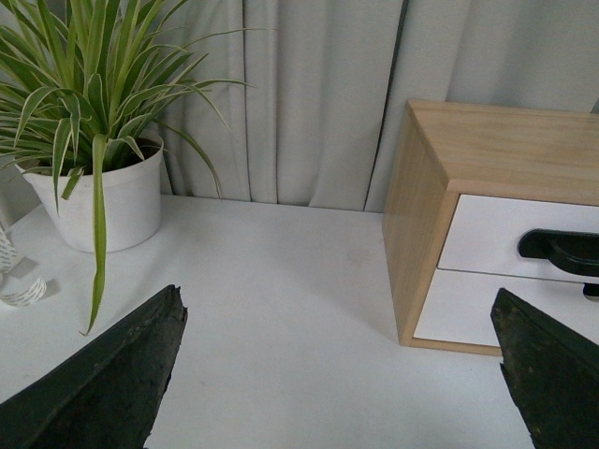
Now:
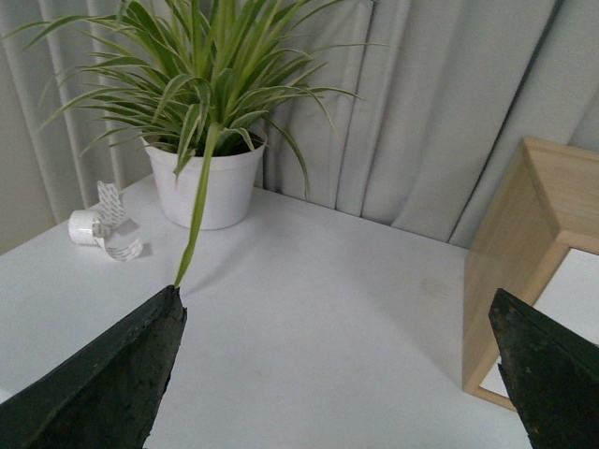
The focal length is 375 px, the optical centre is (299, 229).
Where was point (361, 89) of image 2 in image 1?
[249, 76]
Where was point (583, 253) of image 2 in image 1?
[471, 197]
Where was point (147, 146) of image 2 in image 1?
[24, 173]
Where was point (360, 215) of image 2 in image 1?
[277, 202]
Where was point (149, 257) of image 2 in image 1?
[57, 294]
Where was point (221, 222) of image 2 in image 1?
[132, 238]
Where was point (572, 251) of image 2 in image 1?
[462, 196]
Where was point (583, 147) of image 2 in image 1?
[459, 100]
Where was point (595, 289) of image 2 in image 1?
[487, 226]
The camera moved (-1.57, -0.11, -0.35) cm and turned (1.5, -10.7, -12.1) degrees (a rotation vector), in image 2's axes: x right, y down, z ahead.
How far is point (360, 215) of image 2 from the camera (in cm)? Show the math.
In image 1: (277, 202)
Lens distortion: small
Corrected for the turn = (277, 202) rotated by (-1.5, 10.7, 12.1) degrees = (352, 215)
Disparity in x = 352 − 360 = -8 px, too small to triangulate
Depth by eye ≈ 68.4 cm
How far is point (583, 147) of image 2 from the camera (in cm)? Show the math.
In image 1: (459, 100)
Lens distortion: small
Corrected for the turn = (459, 100) rotated by (-1.5, 10.7, 12.1) degrees = (574, 145)
Disparity in x = 574 − 583 = -9 px, too small to triangulate
Depth by eye ≈ 49.6 cm
